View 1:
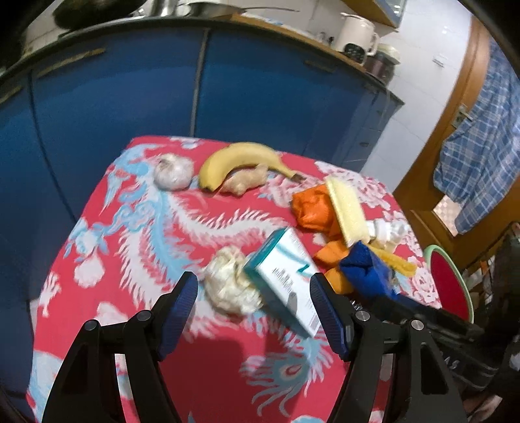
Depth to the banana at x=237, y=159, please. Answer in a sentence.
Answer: The z-distance from the camera to the banana at x=237, y=159 is 0.284 metres.
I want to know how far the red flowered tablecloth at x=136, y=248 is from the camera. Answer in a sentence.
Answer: The estimated depth of the red flowered tablecloth at x=136, y=248 from the camera is 0.184 metres.
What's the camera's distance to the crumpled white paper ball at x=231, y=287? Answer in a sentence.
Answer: The camera is separated from the crumpled white paper ball at x=231, y=287 by 0.136 metres.
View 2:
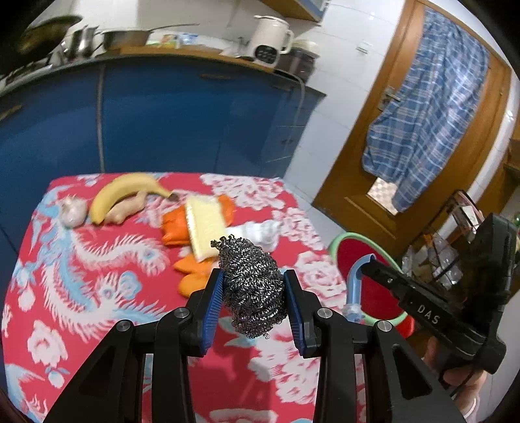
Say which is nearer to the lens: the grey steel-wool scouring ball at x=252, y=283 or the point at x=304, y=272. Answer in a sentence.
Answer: Of the grey steel-wool scouring ball at x=252, y=283 and the point at x=304, y=272, nearest the camera position is the grey steel-wool scouring ball at x=252, y=283.
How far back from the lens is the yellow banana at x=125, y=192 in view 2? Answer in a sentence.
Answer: From the lens, the yellow banana at x=125, y=192 in view 2 is about 0.290 metres away.
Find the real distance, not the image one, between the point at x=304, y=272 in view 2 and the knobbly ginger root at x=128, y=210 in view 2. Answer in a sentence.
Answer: Measured point to point, the point at x=304, y=272 in view 2 and the knobbly ginger root at x=128, y=210 in view 2 are 0.298 metres apart.
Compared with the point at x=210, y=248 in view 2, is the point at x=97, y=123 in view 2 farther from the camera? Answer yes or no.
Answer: yes
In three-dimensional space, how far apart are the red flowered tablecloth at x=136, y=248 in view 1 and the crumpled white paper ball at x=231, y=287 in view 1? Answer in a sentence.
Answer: The red flowered tablecloth at x=136, y=248 in view 1 and the crumpled white paper ball at x=231, y=287 in view 1 are 0.119 metres apart.
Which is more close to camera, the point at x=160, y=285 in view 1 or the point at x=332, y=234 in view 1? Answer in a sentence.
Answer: Of the point at x=160, y=285 in view 1 and the point at x=332, y=234 in view 1, nearest the camera position is the point at x=160, y=285 in view 1.
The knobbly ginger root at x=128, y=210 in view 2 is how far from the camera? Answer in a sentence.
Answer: The distance between the camera and the knobbly ginger root at x=128, y=210 in view 2 comes out to 0.272 metres.
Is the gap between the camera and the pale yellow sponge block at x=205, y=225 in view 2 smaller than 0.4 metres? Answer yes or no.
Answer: yes
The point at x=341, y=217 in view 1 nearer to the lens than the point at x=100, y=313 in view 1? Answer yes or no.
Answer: no
